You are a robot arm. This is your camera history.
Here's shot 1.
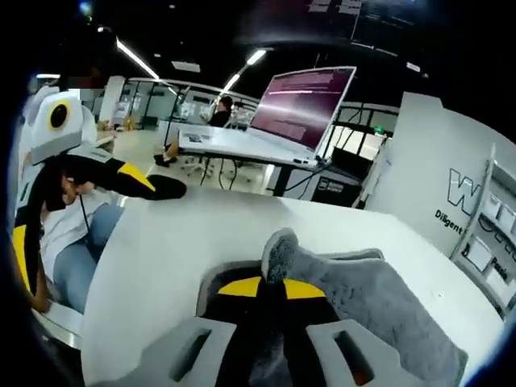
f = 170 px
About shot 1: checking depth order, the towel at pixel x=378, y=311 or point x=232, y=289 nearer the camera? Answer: Point x=232, y=289
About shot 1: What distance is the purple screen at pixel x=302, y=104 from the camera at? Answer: 36.3 cm
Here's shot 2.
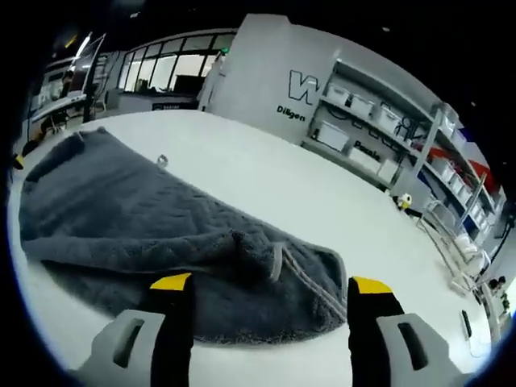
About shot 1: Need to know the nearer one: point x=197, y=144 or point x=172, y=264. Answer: Point x=172, y=264
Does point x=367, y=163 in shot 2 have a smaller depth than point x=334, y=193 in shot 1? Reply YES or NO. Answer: YES
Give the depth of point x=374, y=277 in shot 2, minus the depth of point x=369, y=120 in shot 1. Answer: -288.3 cm
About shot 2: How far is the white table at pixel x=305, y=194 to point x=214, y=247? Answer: 29.4 cm
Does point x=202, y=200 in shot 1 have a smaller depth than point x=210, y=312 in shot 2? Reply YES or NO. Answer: NO
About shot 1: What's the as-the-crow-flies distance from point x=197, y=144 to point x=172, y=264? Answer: 15.9 cm
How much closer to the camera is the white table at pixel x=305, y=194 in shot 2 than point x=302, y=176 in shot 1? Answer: 182.8 cm
